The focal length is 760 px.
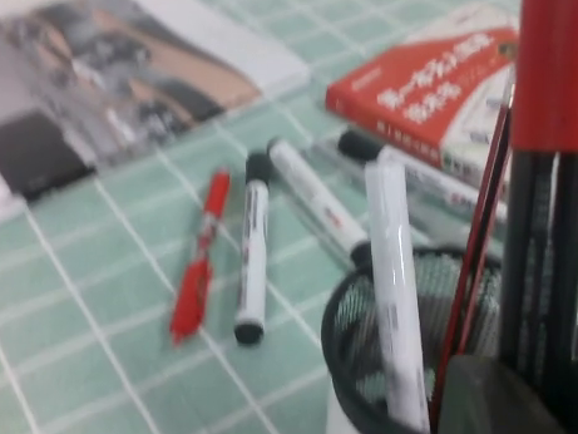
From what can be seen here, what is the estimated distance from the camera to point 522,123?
10.8 cm

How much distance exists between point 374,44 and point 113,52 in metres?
0.204

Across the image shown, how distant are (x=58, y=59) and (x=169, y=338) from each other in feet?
0.935

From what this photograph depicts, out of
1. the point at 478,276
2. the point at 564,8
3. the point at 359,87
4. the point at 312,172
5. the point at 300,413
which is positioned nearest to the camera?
the point at 564,8

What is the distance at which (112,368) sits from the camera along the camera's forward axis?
0.377m

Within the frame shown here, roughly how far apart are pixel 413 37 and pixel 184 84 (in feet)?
0.581

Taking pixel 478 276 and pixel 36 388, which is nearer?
pixel 478 276

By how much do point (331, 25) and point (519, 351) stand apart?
55.0cm

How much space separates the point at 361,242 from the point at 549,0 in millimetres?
331

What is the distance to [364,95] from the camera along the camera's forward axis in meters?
0.531

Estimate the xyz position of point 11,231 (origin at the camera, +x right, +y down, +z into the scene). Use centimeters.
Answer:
(-16.6, 0.9, 44.8)

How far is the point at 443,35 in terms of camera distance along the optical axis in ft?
1.931

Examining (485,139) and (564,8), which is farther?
(485,139)

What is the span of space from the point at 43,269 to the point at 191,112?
0.528 feet

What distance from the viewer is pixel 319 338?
395 mm

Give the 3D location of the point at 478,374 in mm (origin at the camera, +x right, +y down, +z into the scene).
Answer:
(26, 22, 106)

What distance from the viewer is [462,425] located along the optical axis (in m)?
0.103

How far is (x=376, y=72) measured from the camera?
55.2 cm

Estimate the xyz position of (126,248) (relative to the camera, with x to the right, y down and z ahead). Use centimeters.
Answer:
(-9.5, 1.9, 43.9)

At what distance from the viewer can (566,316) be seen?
0.111 meters

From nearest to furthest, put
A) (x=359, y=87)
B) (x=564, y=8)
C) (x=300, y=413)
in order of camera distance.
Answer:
(x=564, y=8)
(x=300, y=413)
(x=359, y=87)

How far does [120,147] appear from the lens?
49.6 centimetres

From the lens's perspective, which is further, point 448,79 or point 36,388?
point 448,79
